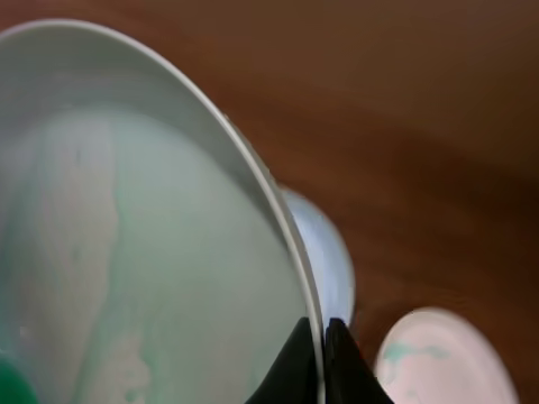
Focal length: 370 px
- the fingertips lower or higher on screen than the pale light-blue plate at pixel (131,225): Lower
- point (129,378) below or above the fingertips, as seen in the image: Below
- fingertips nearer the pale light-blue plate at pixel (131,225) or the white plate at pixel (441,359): The pale light-blue plate
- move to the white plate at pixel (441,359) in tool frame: Right 13.3 cm, down 25.6 cm, forward 22.1 cm
